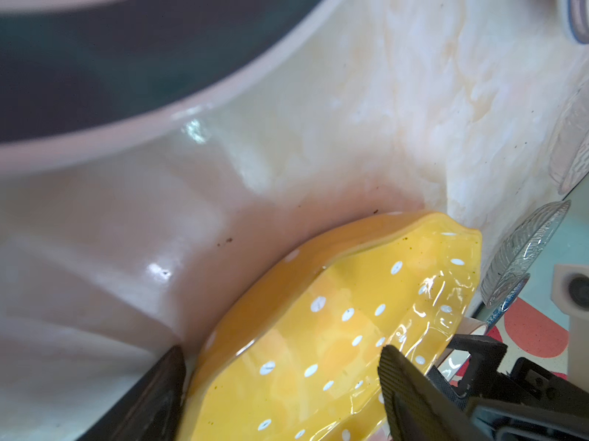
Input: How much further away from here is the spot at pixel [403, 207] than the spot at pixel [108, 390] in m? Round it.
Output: approx. 0.05 meters
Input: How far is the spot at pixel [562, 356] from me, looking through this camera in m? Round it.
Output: approx. 0.64 meters
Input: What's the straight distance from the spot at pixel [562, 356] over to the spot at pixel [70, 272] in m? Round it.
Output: approx. 0.96 meters
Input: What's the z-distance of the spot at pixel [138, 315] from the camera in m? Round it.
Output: approx. 0.08 meters
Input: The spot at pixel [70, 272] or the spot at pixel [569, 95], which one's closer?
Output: the spot at pixel [70, 272]
